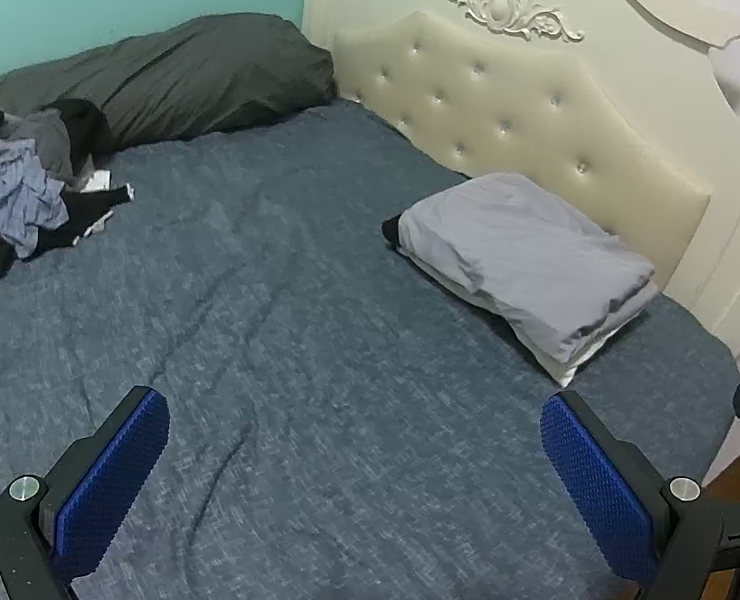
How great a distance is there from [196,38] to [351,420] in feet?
3.323

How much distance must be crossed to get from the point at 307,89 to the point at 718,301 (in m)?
1.089

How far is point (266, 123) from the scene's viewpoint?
1093 mm

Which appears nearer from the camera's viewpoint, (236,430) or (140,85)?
(236,430)

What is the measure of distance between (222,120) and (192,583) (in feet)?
3.289

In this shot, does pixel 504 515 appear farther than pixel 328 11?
No

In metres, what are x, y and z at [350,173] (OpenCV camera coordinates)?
(-0.041, -0.272, 0.951)

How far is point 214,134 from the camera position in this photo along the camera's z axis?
3.352 ft

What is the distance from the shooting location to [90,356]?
0.501 metres

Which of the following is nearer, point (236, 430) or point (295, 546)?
point (295, 546)

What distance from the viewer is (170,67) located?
2.999ft

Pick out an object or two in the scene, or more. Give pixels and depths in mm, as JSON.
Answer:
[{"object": "cream tufted headboard", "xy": [538, 99], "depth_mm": 789}, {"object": "dark bolster", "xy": [174, 75], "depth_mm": 914}, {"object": "bed", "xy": [278, 342], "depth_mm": 584}]

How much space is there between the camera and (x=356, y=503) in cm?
42.6

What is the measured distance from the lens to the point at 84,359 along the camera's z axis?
1.618 feet

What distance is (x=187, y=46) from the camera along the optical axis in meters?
0.946

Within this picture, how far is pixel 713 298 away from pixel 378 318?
1.984ft

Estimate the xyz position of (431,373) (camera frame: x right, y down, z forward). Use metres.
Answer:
(0.078, 0.095, 0.569)

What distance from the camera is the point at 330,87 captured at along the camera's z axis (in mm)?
1170
